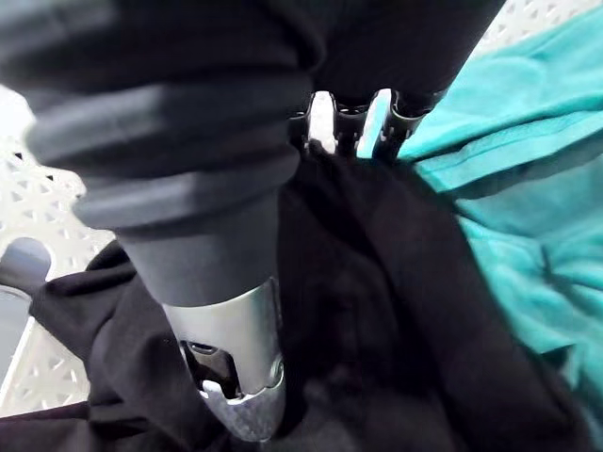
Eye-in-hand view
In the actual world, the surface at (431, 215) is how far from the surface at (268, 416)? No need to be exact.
around 10 cm

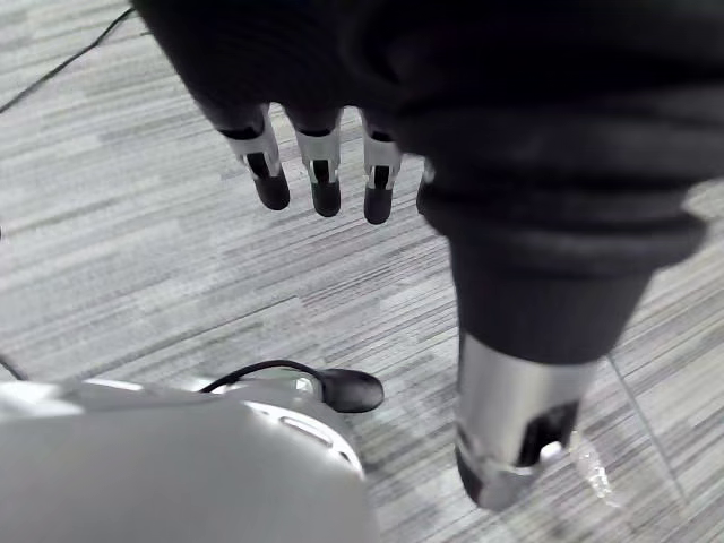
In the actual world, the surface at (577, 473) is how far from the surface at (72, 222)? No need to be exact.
around 90 cm

